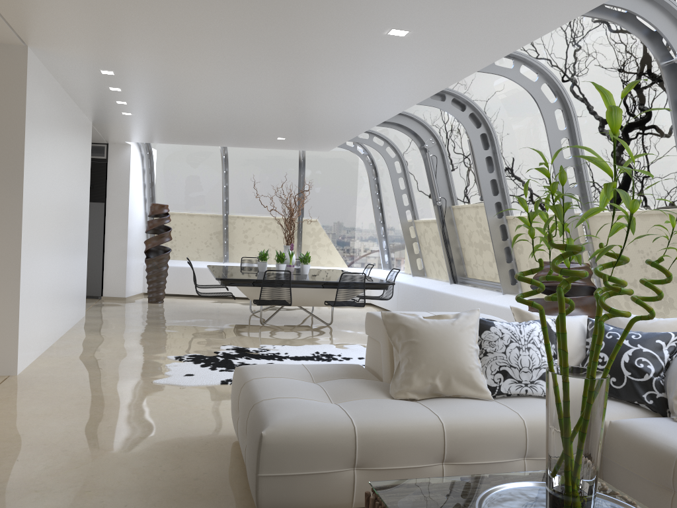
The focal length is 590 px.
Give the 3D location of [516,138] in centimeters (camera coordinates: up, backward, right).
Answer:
(138, -699, 212)

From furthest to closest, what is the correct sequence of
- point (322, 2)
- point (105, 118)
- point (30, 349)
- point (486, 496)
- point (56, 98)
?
point (105, 118), point (56, 98), point (30, 349), point (322, 2), point (486, 496)

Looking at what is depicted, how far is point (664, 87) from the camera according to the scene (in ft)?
15.8

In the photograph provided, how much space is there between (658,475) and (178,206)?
35.2ft

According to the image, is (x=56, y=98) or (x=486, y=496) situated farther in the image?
(x=56, y=98)

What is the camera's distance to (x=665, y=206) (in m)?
5.11

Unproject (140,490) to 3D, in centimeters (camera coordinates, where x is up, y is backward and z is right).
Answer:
(-122, -304, -103)

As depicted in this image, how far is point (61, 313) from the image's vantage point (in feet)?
23.3

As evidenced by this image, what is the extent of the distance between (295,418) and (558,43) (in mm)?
4295

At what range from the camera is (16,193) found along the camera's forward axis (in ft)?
16.9

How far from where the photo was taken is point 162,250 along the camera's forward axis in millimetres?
11009

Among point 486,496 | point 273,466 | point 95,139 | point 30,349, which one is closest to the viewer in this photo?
point 486,496

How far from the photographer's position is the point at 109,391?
485 centimetres

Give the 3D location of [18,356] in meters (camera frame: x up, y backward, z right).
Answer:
(-0.91, -5.21, -2.85)

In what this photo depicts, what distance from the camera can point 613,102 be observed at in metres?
2.02

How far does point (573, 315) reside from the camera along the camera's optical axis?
16.4ft

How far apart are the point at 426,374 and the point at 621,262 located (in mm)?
1486

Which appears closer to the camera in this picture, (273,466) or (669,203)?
(273,466)

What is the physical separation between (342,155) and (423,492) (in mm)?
9934

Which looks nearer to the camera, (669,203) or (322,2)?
(322,2)

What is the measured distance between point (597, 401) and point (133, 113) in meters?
7.41

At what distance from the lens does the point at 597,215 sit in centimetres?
586

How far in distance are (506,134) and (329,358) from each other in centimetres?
344
